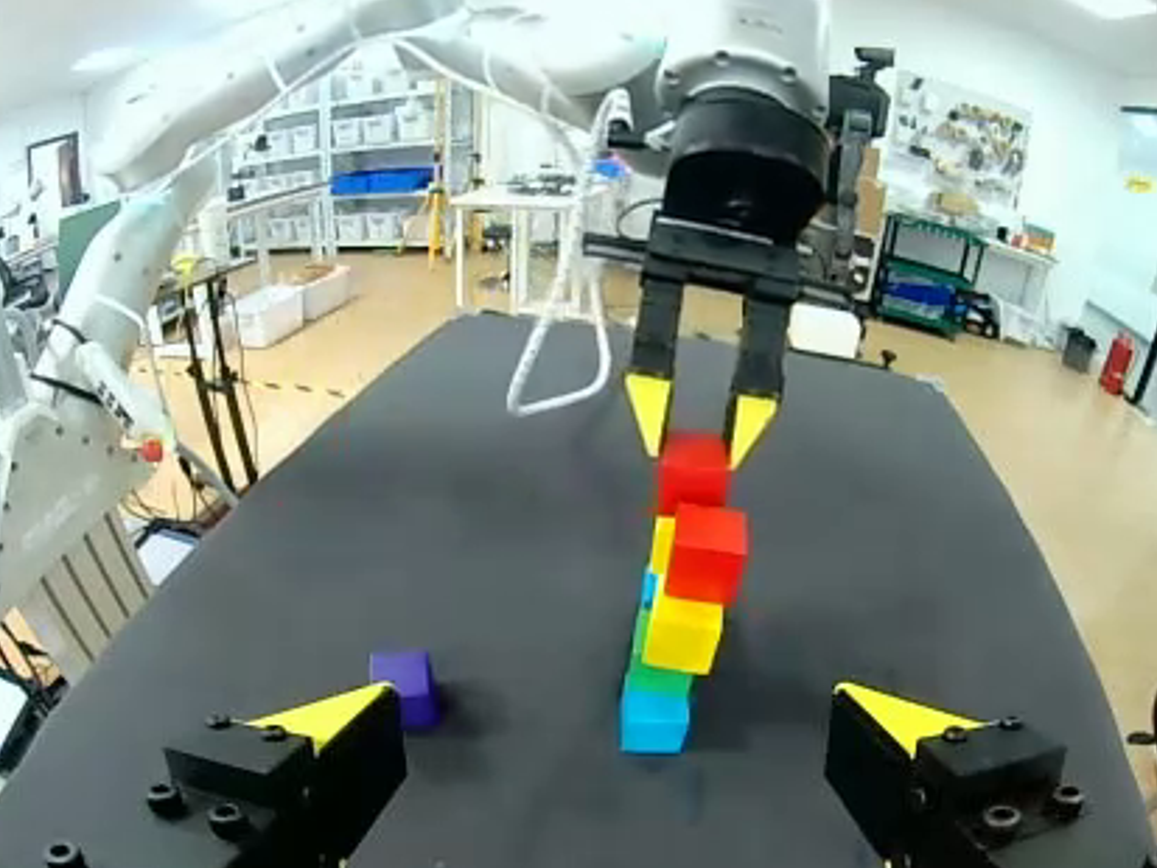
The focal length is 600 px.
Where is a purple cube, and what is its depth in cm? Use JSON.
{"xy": [390, 667], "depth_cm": 27.1}
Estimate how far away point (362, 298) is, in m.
3.204
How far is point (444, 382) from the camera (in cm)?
60.4
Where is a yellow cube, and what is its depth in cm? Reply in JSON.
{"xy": [684, 634], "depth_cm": 24.3}
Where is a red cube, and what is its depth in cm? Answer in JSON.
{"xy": [710, 550], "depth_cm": 23.5}
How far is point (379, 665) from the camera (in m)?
0.271
